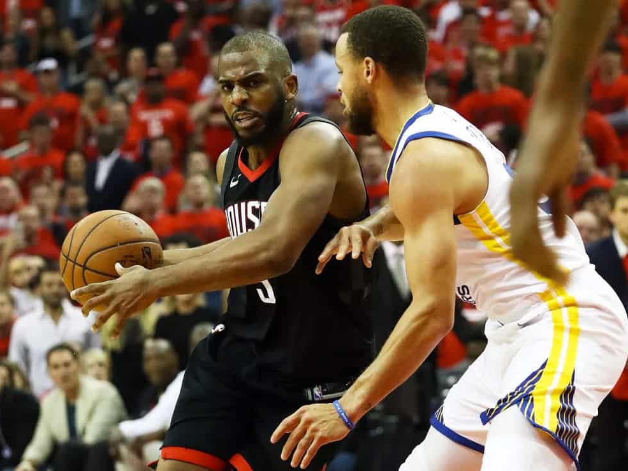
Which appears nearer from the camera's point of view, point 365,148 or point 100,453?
point 100,453

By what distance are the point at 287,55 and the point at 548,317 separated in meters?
1.93

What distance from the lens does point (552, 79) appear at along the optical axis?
3829 mm

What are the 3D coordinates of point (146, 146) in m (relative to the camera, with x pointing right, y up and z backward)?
(-1.77, 0.93, -23.44)

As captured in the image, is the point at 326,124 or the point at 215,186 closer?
the point at 326,124

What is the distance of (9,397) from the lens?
15.6 metres

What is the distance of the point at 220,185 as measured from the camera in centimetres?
884

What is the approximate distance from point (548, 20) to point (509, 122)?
131 inches

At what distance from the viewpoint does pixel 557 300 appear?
6931mm

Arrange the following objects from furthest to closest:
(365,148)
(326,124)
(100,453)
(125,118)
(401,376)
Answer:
(125,118) > (365,148) > (100,453) > (326,124) > (401,376)

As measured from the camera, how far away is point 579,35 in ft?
12.4

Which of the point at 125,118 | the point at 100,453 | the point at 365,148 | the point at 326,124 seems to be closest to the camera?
the point at 326,124

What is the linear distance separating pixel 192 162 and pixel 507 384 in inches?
559

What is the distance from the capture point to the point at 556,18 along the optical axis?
12.6 ft

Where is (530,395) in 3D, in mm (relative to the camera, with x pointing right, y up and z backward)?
(640, -473, -6557)

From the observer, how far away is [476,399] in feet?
24.1

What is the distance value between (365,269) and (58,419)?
7163mm

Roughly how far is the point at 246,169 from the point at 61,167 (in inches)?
645

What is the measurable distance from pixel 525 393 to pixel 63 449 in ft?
28.2

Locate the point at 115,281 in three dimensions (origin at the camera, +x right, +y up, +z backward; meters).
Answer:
(-0.62, -0.14, -6.95)

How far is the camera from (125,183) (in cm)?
2260

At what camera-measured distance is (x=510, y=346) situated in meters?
7.09
